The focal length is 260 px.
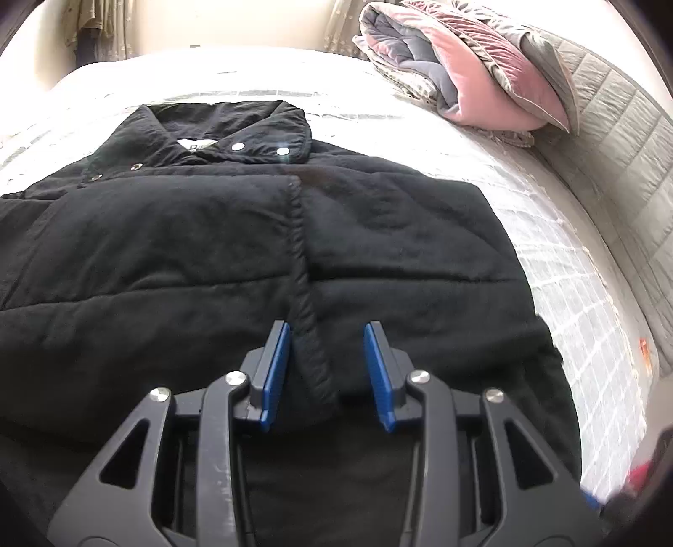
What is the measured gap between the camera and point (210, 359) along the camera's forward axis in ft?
0.341

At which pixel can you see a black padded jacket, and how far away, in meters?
(176, 261), 0.121 meters

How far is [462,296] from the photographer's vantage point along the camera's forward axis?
158 mm

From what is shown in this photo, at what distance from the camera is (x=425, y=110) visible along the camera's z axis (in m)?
0.544

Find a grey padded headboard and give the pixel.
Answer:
(622, 126)

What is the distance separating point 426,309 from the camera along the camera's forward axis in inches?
5.79

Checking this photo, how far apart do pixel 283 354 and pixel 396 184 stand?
176 mm

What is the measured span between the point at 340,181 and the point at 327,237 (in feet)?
0.206

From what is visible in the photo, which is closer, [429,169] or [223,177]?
[223,177]

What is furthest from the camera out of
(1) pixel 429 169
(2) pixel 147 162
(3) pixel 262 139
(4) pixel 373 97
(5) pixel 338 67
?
(5) pixel 338 67

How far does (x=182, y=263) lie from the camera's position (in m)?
0.121

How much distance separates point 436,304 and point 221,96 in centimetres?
43.2

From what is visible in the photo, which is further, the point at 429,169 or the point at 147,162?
the point at 429,169

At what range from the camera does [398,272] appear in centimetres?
16.0

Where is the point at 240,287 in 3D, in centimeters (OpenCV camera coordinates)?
(-4.4, 1.0, 12.6)

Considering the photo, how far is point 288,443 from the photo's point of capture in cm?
9.6

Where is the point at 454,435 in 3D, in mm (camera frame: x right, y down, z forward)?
(33, 43, 50)

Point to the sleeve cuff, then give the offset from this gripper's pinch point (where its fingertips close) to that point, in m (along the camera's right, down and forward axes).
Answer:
(311, 345), offset (-0.007, 0.002, -0.013)

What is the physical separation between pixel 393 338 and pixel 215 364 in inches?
3.64

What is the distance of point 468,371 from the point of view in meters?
0.131
